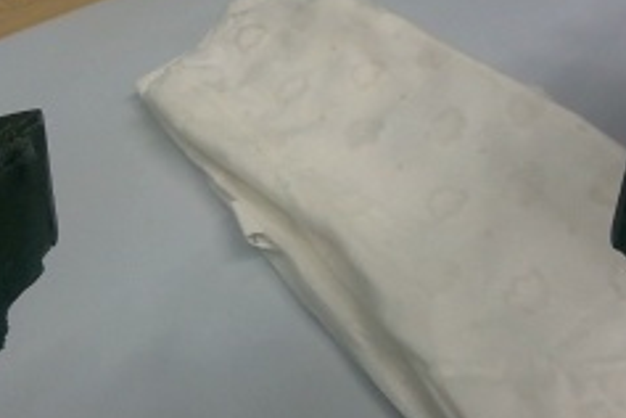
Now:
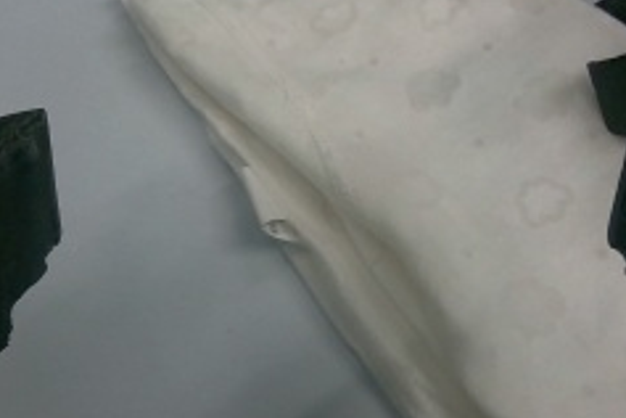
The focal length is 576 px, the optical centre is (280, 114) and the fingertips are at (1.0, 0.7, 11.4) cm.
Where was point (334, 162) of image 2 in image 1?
[292, 190]
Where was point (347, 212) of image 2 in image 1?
[305, 224]
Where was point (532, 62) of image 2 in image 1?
[435, 104]
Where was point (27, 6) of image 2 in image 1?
[71, 107]
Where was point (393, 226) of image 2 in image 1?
[334, 228]
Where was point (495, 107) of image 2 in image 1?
[410, 139]
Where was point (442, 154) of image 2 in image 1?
[372, 177]
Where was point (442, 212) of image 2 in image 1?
[371, 217]
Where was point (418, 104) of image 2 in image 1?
[354, 144]
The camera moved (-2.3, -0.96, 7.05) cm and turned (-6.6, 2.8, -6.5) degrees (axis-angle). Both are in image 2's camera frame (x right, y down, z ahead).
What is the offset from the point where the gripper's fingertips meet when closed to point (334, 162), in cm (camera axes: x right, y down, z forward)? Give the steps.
In image 1: (292, 190)
Lens distortion: small
Without the rotation = (292, 190) rotated by (6.6, -2.8, 6.5) degrees = (259, 123)
Disparity in x = 259 − 334 = -75 px
Pixels from centre = 259 − 280 = -21 px
Depth = (focal length × move right − pixels from centre × move ahead) ÷ disparity = (576 × (-2.3) − (-21) × 7.05) ÷ (-75) = (-1324.8 − (-148.05)) ÷ (-75) = -1176.75 ÷ (-75) = 15.7 cm
Right of the camera = (x − centre x) × depth ÷ focal length = (334 − 280) × 15.7 ÷ 576 = 1.5 cm
Down from the camera = (y − centre y) × depth ÷ focal length = (162 − 114) × 15.7 ÷ 576 = 1.3 cm
From the fingertips = (right, down, depth) − fingertips = (1.5, 1.3, 15.7) − (1.0, 0.7, 11.4) = (0.5, 0.6, 4.3) cm
Between the fingers? no
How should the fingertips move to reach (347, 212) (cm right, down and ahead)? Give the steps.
In image 1: (305, 224)
Lens distortion: small
Without the rotation = (305, 224) rotated by (6.6, -2.8, 6.5) degrees = (268, 157)
Disparity in x = 268 − 347 = -79 px
Pixels from centre = 268 − 280 = -12 px
Depth = (focal length × move right − pixels from centre × move ahead) ÷ disparity = (576 × (-2.3) − (-12) × 7.05) ÷ (-79) = (-1324.8 − (-84.6)) ÷ (-79) = -1240.2 ÷ (-79) = 15.7 cm
Right of the camera = (x − centre x) × depth ÷ focal length = (347 − 280) × 15.7 ÷ 576 = 1.8 cm
Down from the camera = (y − centre y) × depth ÷ focal length = (212 − 114) × 15.7 ÷ 576 = 2.7 cm
From the fingertips = (right, down, depth) − fingertips = (1.8, 2.7, 15.7) − (1.0, 0.7, 11.4) = (0.8, 2.0, 4.3) cm
Between the fingers? no
